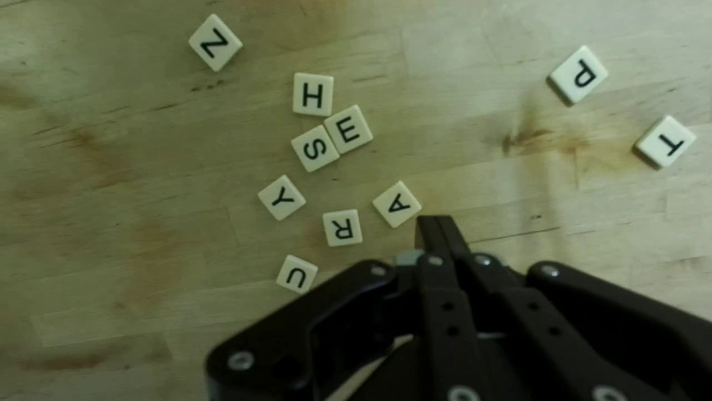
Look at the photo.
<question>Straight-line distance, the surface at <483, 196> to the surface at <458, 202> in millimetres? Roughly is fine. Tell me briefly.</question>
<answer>13 millimeters</answer>
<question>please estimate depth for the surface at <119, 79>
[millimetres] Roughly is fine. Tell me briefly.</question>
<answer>204 millimeters or so.</answer>
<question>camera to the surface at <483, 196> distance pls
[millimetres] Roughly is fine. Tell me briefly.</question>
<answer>Somewhere near 209 millimeters.</answer>
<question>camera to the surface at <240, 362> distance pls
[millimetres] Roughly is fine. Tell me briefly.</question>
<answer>Roughly 85 millimeters from the viewpoint.</answer>
